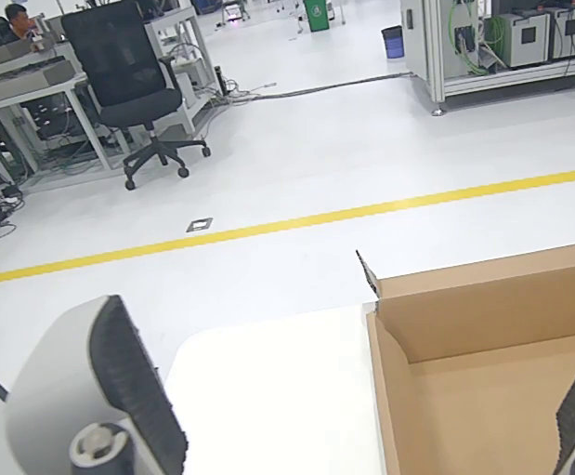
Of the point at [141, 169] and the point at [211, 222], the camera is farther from the point at [141, 169].
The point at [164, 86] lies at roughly 3.18m from the camera.
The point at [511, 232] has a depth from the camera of 1.67m.
